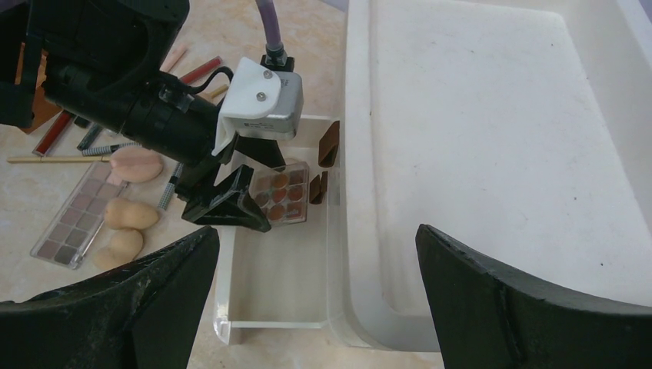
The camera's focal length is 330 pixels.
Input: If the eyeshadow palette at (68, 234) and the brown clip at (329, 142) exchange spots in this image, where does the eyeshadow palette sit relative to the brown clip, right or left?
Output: right
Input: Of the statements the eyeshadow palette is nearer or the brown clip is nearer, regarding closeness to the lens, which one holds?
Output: the brown clip is nearer
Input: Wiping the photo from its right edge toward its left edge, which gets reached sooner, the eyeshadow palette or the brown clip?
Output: the brown clip
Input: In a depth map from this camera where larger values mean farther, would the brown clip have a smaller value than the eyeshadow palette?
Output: yes
